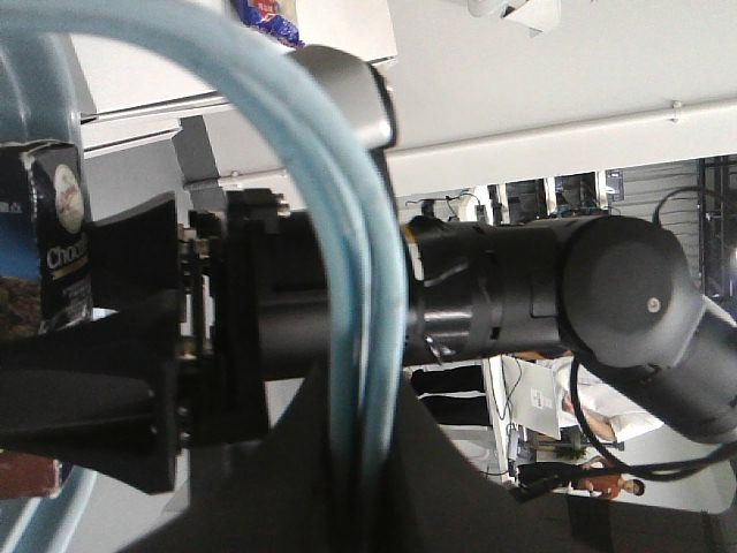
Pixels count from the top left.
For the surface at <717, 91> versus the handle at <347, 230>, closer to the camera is the handle at <347, 230>.
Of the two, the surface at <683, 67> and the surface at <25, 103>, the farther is the surface at <683, 67>.
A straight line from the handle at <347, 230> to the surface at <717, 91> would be 52.1 inches long.
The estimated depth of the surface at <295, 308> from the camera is 7.9 inches.
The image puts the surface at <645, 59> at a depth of 45.6 inches.
